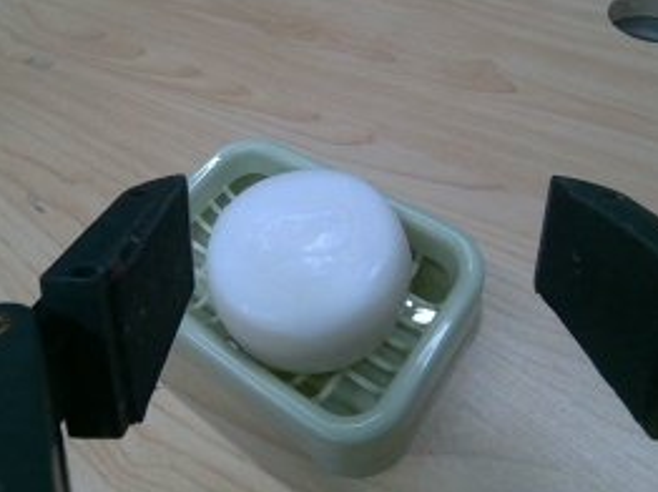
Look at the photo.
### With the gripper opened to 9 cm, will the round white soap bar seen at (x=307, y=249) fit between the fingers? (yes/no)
yes

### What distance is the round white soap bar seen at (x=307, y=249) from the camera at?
Looks like 0.169 m.

